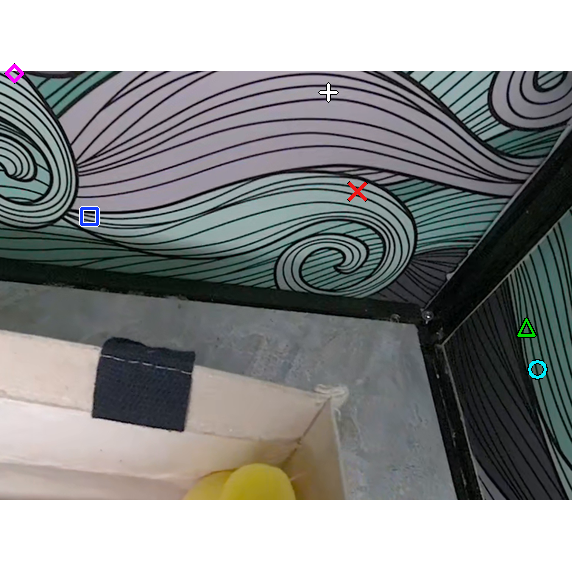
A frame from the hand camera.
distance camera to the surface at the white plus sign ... 43.2 cm
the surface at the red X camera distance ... 50.5 cm
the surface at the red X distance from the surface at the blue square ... 26.2 cm
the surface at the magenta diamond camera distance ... 39.0 cm
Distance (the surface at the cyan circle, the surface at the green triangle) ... 4.1 cm
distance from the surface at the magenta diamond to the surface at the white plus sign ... 24.8 cm
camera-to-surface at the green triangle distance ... 52.0 cm
